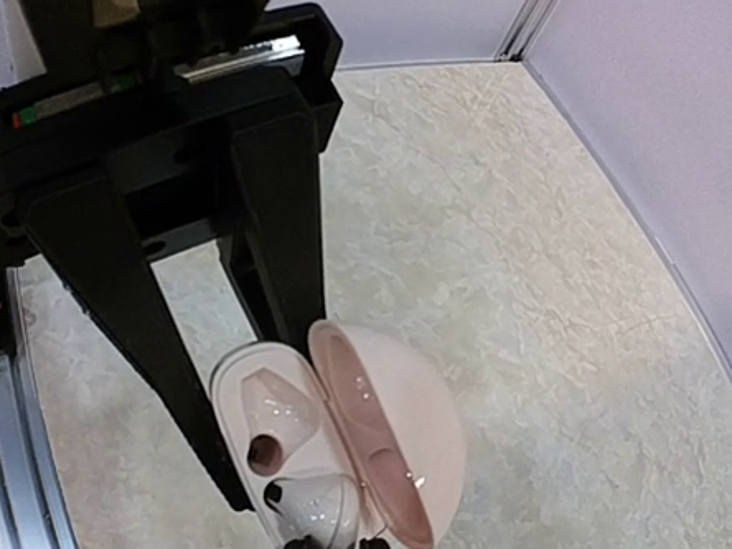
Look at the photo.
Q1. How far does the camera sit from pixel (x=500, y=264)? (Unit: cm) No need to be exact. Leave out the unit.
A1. 57

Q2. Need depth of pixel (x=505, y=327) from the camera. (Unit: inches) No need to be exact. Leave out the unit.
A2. 21

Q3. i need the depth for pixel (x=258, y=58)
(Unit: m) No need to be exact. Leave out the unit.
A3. 0.12

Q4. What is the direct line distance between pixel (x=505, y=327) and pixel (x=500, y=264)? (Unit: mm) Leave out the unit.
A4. 72

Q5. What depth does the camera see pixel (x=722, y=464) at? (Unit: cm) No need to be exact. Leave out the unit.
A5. 53

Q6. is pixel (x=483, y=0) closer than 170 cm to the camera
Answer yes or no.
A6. Yes.

